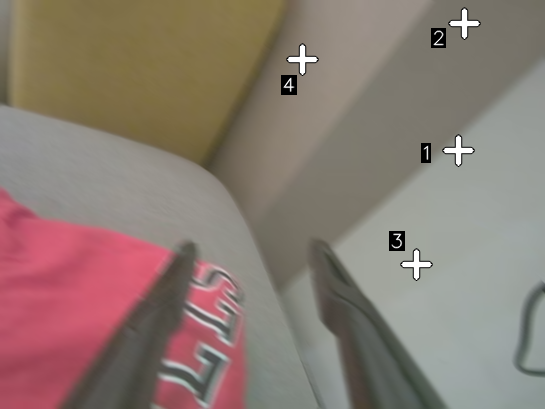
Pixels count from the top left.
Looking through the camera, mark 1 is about 47 cm away.
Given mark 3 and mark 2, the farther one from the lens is mark 3.
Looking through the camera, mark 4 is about 40 cm away.
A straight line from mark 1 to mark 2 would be 21 cm long.
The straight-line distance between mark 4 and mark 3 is 37 cm.
